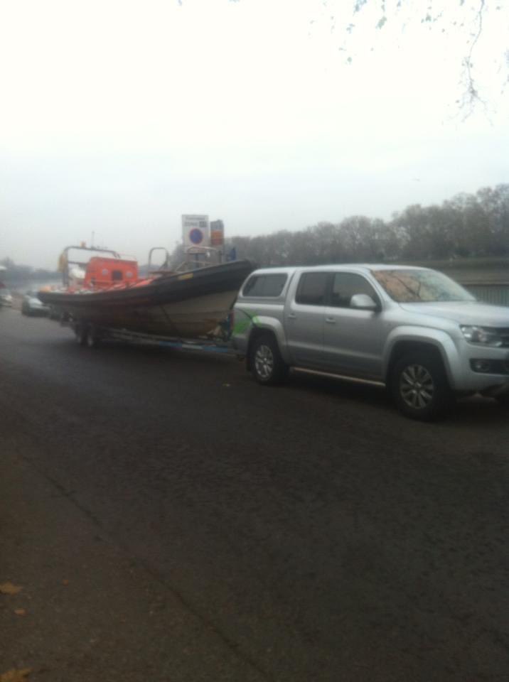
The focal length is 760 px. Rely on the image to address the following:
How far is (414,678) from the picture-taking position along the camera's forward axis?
10.8ft

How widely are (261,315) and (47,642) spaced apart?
317 inches

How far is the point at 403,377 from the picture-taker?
8.75 meters

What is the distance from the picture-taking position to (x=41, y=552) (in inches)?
191

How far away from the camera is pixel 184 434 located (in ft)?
26.8

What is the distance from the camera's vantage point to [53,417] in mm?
9258

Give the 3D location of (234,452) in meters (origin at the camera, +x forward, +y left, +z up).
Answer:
(7.32, 0.20, -1.08)

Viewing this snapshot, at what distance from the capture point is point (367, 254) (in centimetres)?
1316

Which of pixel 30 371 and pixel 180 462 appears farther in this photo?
pixel 30 371

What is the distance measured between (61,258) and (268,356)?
1170 centimetres

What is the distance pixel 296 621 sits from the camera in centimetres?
384

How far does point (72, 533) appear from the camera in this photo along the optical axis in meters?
5.18

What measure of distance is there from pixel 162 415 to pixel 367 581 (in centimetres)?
523

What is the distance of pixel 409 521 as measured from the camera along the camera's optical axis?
17.3ft

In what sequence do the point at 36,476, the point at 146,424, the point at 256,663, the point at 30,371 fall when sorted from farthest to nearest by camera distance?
the point at 30,371 > the point at 146,424 > the point at 36,476 > the point at 256,663

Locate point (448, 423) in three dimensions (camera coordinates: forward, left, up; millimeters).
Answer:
(8539, -2198, -928)

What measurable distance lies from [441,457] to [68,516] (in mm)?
3405

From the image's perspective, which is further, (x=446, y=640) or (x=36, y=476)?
(x=36, y=476)

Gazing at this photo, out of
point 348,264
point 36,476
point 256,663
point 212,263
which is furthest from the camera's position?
point 212,263

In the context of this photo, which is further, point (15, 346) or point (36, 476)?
point (15, 346)

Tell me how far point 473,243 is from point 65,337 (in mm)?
12650

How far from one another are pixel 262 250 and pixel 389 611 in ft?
39.4

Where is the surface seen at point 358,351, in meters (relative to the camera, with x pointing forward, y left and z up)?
(9.53, -1.31, -0.13)
